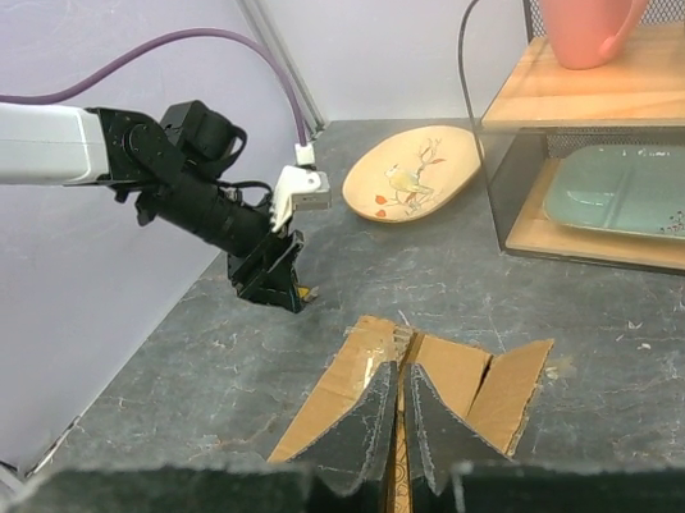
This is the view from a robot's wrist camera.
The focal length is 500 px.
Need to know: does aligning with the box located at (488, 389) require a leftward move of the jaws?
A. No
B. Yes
A.
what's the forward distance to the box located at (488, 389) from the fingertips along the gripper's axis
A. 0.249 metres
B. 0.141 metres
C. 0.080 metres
C.
